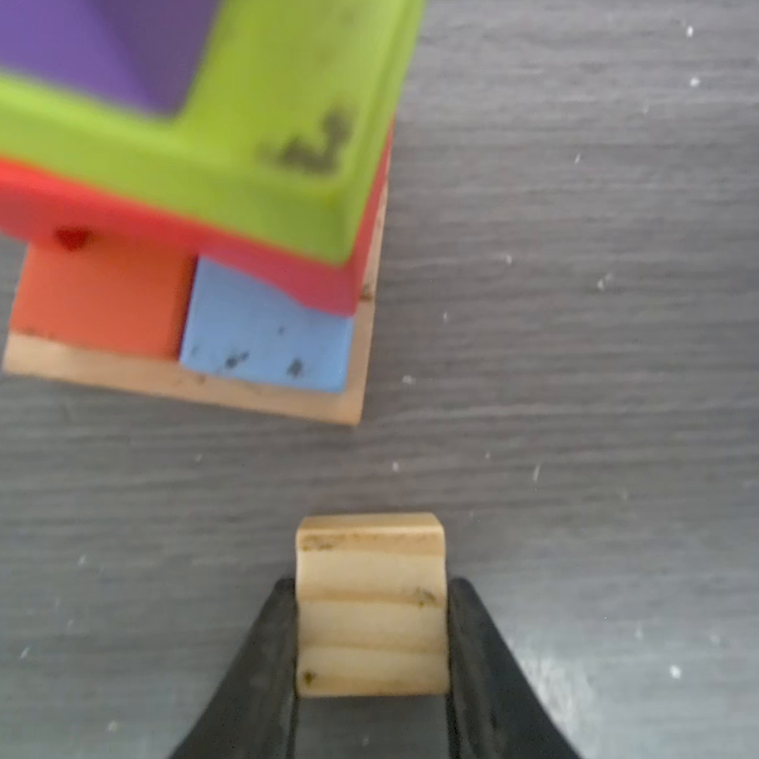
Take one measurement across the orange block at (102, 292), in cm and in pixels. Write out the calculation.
Real size ≈ 3.0 cm
Endpoints: (21, 276), (187, 309)
Size in pixels = √((187 − 21)² + (309 − 276)²) = 169 px
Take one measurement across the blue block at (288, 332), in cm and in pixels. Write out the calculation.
Real size ≈ 2.9 cm
Endpoints: (188, 312), (350, 345)
Size in pixels = √((350 − 188)² + (345 − 312)²) = 165 px
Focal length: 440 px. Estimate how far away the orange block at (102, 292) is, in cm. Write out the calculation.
Depth = focal length × real size ÷ size in pixels = 440 × 3.0 ÷ 169 = 7.8 cm
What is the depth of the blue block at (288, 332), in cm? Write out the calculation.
Depth = focal length × real size ÷ size in pixels = 440 × 2.9 ÷ 165 = 7.7 cm
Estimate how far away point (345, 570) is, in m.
0.086
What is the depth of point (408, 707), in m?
0.097
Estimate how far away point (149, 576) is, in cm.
9.8
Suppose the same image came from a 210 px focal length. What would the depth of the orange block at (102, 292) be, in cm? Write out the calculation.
Depth = focal length × real size ÷ size in pixels = 210 × 3.0 ÷ 169 = 3.7 cm
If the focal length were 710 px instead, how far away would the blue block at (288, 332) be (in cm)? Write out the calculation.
Depth = focal length × real size ÷ size in pixels = 710 × 2.9 ÷ 165 = 12.5 cm
